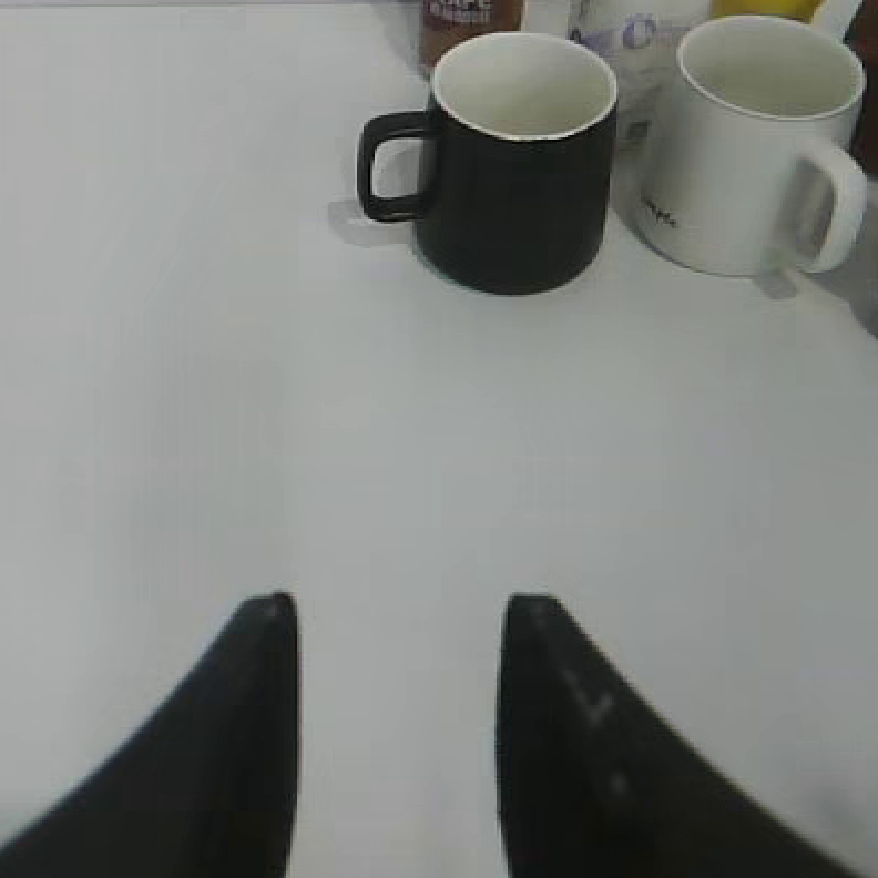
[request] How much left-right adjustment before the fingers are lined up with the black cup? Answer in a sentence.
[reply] That's 5.3 cm to the right.
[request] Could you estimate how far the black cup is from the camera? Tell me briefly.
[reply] Maybe 43.7 cm.
